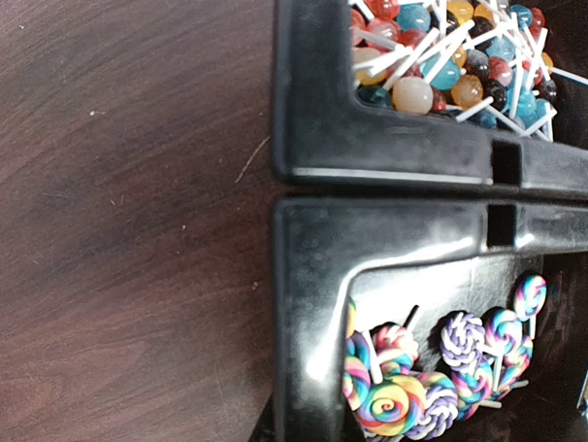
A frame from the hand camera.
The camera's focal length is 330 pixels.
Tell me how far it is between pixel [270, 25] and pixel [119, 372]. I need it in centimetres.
23.0

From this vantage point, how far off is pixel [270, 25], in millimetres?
176

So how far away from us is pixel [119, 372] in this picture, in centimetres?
16.5

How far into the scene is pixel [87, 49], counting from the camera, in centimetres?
16.2

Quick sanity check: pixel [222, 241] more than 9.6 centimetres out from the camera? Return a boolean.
True

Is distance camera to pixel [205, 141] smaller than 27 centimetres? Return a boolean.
True

